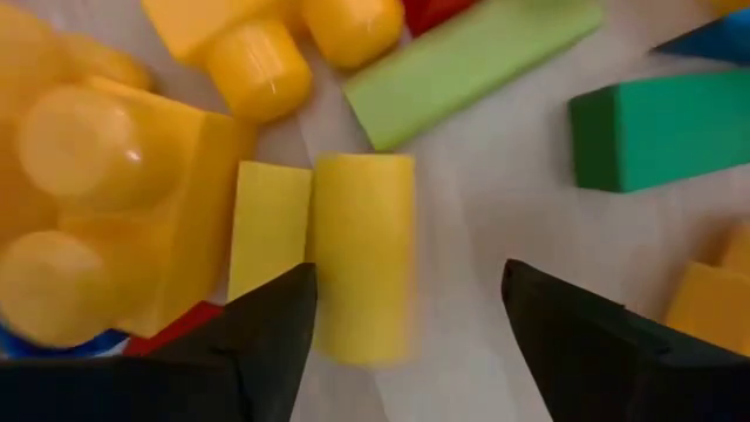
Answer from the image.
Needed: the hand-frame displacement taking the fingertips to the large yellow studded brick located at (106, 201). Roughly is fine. Left 7 centimetres, up 3 centimetres, back 1 centimetre
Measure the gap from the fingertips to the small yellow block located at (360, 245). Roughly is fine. Around 2 centimetres
